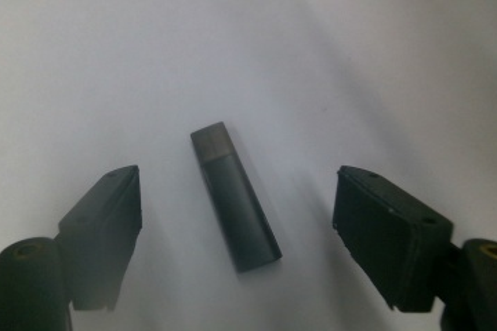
need width of the small dark stick
I need it in cm.
I'd put it at 1.7 cm.
Length of the small dark stick in cm?
About 6.1 cm.
